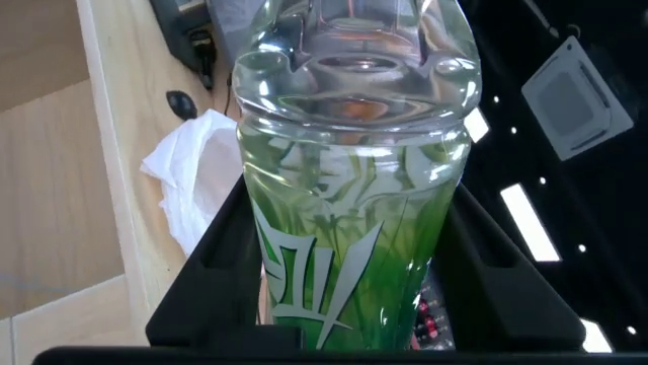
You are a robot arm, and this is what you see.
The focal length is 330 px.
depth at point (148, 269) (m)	0.378
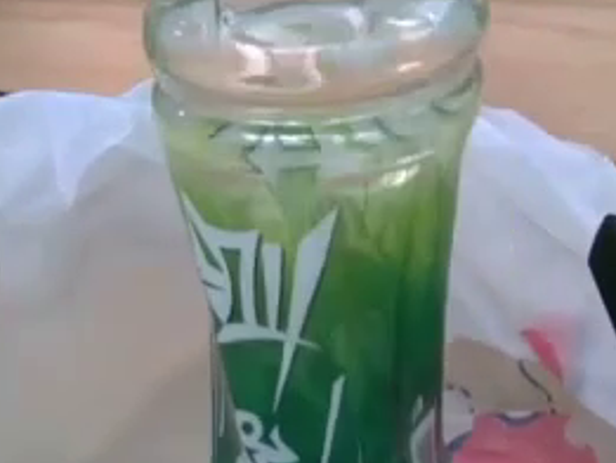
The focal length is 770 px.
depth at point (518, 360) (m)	0.280
